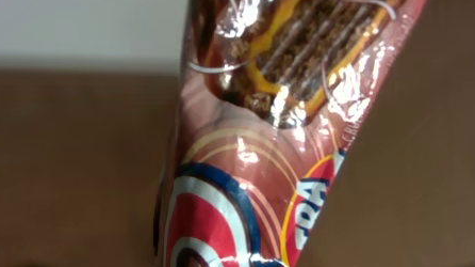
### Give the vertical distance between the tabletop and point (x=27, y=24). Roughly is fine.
Its height is 3 in.

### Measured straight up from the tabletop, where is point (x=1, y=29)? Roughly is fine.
Its height is 2 in.

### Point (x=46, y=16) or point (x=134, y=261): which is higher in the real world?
Point (x=46, y=16) is higher.

